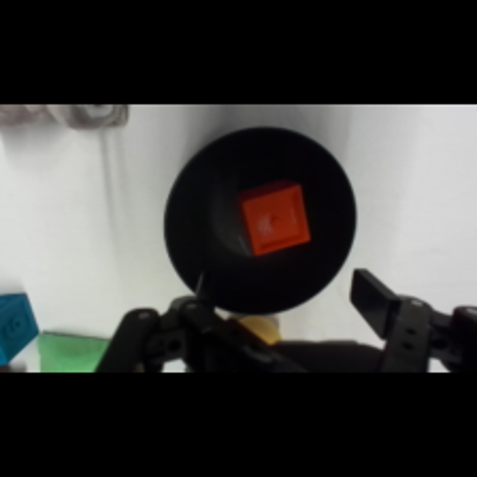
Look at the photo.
Tell me if the black bowl at pixel (205, 233) would slide into a 7.4 centimetres opening without touching the sides.

no

How far is the black bowl at pixel (205, 233) from where the picture was taken? Measure in centimetres. Use a full sentence.

The z-distance from the camera to the black bowl at pixel (205, 233) is 28.0 centimetres.

